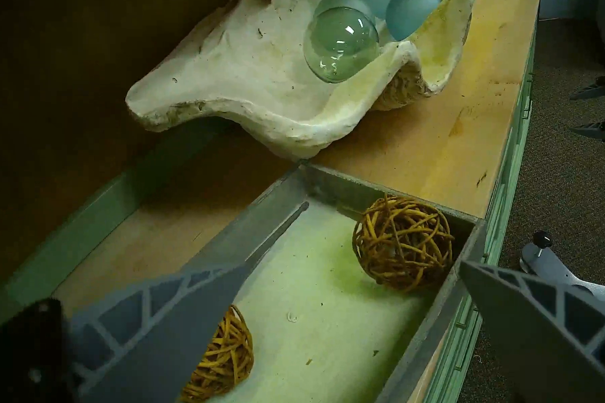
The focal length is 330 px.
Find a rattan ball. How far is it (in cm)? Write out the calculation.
Pixel: (402, 238)
Edges: (389, 286), (418, 200)
Apparent span = √((418 − 389)² + (286 − 200)²) = 91 px
True span ≈ 7.0 cm
Depth = focal length × true span ÷ apparent span = 330 × 7.0 ÷ 91 = 25.4 cm
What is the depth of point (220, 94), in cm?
36.3
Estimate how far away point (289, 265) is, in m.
0.316
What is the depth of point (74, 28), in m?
0.346
